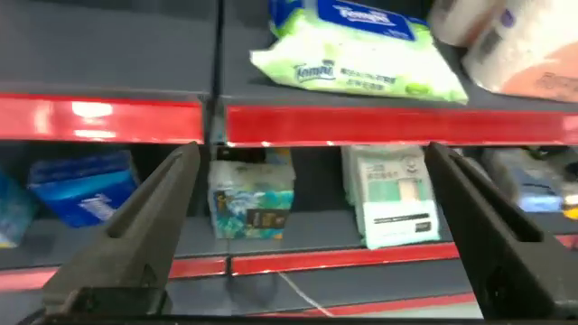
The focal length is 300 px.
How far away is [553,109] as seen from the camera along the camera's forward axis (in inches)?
14.12

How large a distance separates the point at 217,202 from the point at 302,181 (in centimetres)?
29.2

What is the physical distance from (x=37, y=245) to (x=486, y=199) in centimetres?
73.3

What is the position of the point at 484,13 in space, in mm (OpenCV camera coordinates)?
(246, -187, 376)

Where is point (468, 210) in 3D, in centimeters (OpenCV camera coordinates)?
(5.8, 1.6, 9.7)

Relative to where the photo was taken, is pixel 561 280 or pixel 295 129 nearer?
pixel 561 280

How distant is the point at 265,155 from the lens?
51.9 cm

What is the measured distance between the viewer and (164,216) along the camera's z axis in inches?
3.67

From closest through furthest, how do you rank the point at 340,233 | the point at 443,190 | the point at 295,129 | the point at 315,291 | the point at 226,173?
the point at 443,190 < the point at 295,129 < the point at 226,173 < the point at 340,233 < the point at 315,291

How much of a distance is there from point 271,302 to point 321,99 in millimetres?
794

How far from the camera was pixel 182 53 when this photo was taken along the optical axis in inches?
12.24

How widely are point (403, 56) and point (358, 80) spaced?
0.045 metres

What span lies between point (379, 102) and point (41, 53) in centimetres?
32.6

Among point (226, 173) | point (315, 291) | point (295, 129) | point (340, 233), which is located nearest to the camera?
point (295, 129)

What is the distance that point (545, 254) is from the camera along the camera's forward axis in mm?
74

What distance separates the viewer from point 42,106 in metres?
0.251

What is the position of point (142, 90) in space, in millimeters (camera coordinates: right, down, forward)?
(-131, -64, 266)

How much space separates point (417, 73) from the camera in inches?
11.20

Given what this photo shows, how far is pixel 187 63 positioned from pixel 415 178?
1.825 feet

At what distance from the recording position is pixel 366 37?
27.2 centimetres

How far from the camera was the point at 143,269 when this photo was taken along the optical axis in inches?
3.10

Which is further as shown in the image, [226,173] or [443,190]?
[226,173]

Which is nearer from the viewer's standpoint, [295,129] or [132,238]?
[132,238]
